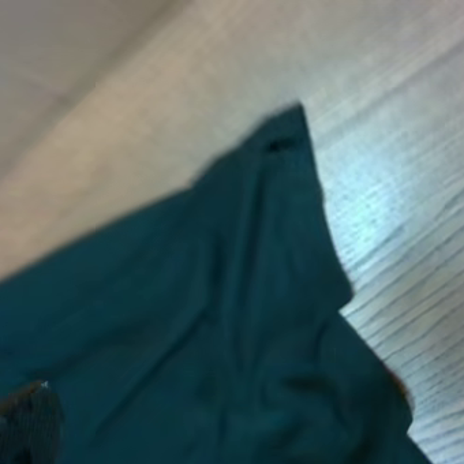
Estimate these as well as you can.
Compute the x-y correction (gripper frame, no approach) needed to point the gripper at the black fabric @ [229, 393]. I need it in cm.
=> Aligning the claw with the black fabric @ [229, 393] in the gripper frame takes 3.0 cm to the left and 18.2 cm down.
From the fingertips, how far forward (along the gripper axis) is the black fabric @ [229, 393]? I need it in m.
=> Depth-wise, along the approach, the black fabric @ [229, 393] lies in front of the fingers by 0.197 m.
